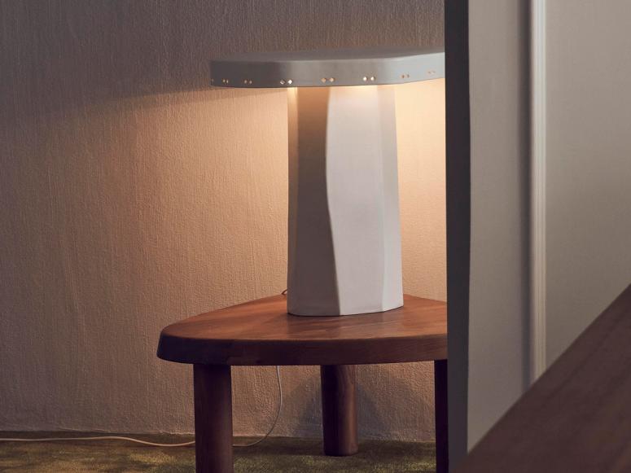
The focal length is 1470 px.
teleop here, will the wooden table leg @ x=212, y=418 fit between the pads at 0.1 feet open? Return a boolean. false
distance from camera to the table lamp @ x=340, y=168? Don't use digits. eight feet
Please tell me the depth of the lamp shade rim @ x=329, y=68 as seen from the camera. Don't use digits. eight feet
